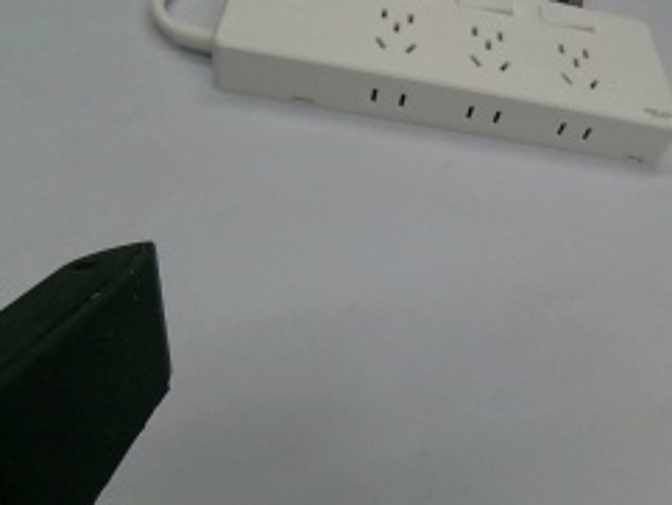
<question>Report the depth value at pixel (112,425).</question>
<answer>Roughly 8.2 centimeters.</answer>
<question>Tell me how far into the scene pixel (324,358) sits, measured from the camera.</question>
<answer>Roughly 20.6 centimeters.</answer>
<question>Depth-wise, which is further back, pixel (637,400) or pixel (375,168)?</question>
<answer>Pixel (375,168).</answer>
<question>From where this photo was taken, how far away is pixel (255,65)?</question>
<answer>Roughly 26.4 centimeters.</answer>
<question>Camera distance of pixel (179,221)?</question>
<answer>Roughly 23.3 centimeters.</answer>
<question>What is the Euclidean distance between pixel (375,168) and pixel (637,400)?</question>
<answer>Roughly 13.8 centimeters.</answer>
